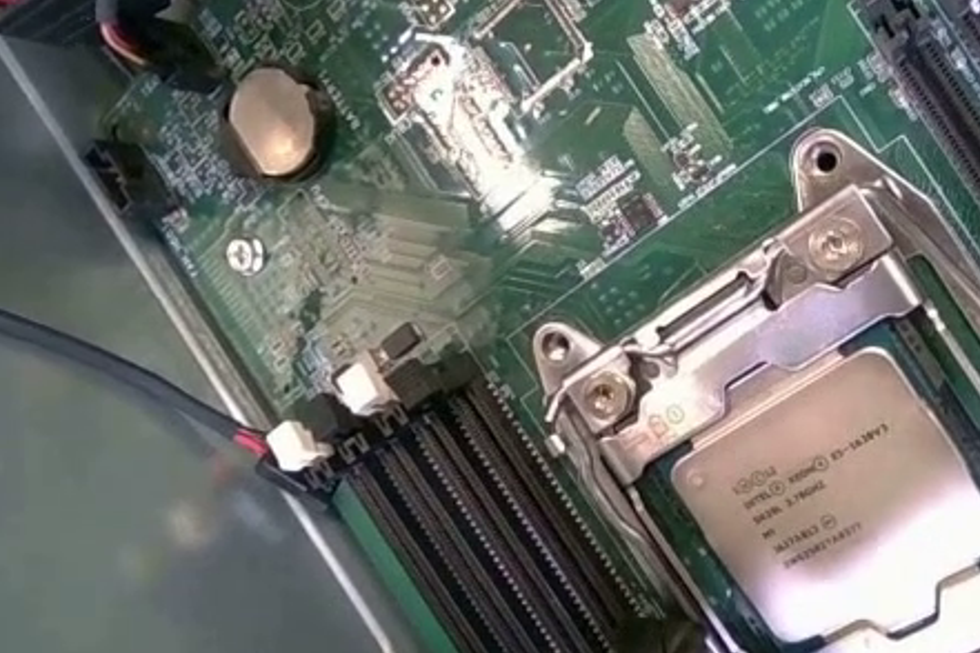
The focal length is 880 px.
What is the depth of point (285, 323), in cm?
18.0
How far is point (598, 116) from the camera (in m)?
0.15
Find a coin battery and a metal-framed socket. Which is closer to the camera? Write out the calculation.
Coin battery: at (272, 121), depth: about 16.5 cm
Metal-framed socket: at (816, 249), depth: about 13.7 cm
Comparison: 13.7 < 16.5
Closer: metal-framed socket
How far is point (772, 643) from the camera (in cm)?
15.3
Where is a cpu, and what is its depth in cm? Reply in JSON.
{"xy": [843, 496], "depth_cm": 14.2}
